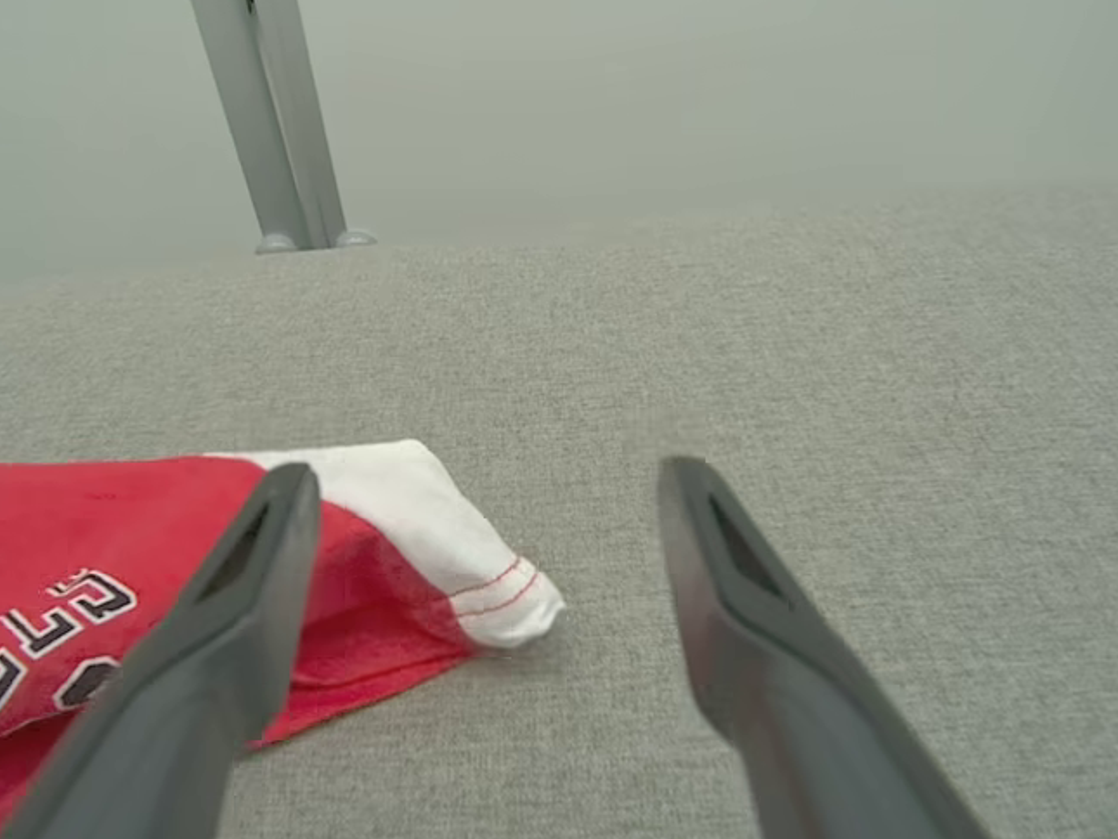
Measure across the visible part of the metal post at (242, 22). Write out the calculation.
True size ≈ 7.7 cm
Opposite edges: (201, 33), (299, 7)
Apparent size = sqrt((299 - 201)^2 + (33 - 7)^2) = 101 px
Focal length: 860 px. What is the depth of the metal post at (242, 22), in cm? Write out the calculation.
Distance from the camera = focal length * true size / apparent size = 860 * 7.7 / 101 = 65.6 cm
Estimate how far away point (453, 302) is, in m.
0.348
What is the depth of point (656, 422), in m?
0.267
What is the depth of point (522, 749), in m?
0.187
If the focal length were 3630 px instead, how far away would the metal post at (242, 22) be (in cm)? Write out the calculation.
Distance from the camera = focal length * true size / apparent size = 3630 * 7.7 / 101 = 276.7 cm
